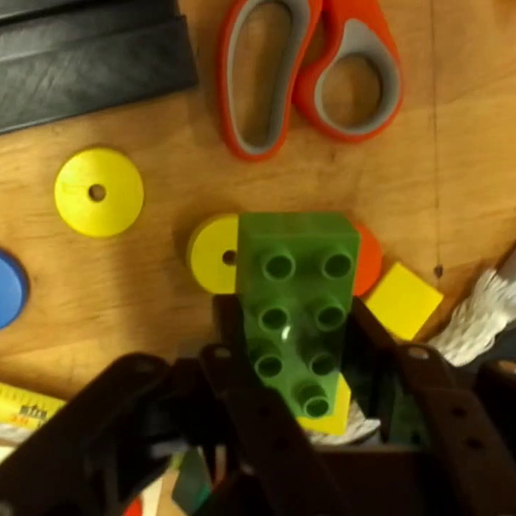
[INFO] lens-to-scissors at x=359, y=36 distance (cm): 21.6
[INFO] lens-to-yellow disc at x=97, y=183 distance (cm): 21.7
[INFO] lens-to-green block at x=295, y=246 distance (cm): 14.4
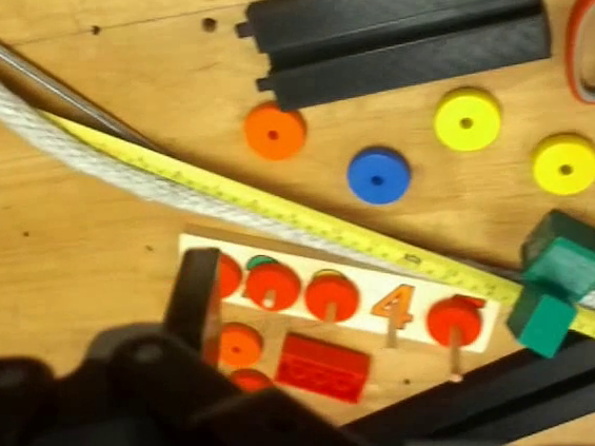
[INFO] lens-to-green block at x=569, y=248 distance (cm): 45.2
[INFO] lens-to-yellow disc at x=471, y=111 distance (cm): 43.6
